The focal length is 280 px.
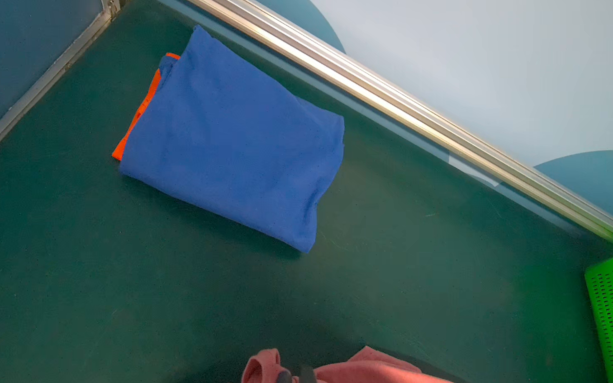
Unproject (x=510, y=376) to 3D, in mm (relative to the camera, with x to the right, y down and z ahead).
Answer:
(305, 259, 418)

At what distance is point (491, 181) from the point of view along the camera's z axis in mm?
575

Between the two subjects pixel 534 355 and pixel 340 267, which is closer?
pixel 340 267

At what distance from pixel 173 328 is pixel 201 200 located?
0.130 metres

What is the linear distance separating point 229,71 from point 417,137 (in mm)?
355

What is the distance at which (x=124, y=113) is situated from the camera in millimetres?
349

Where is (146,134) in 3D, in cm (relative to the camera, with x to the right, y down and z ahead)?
(-17.4, -5.6, 30.0)

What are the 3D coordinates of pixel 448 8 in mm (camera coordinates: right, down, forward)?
(185, -223, 393)

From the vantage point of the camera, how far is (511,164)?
51.0 centimetres

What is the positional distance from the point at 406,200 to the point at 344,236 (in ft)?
0.473

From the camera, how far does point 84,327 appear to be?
25.0 centimetres

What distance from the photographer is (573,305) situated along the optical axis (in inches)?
21.37

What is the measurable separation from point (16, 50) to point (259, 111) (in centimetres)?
28.5

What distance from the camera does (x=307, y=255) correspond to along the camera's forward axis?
1.207ft

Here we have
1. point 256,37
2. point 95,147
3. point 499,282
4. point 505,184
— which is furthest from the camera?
point 505,184

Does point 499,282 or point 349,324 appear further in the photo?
point 499,282

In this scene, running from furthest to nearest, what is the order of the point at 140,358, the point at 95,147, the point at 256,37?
the point at 256,37, the point at 95,147, the point at 140,358

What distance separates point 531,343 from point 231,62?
0.614m

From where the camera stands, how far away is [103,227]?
290 mm

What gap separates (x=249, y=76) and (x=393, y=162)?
10.88 inches

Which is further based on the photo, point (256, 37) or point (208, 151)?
point (256, 37)

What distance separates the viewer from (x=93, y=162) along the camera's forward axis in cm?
31.2

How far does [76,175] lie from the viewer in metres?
0.300
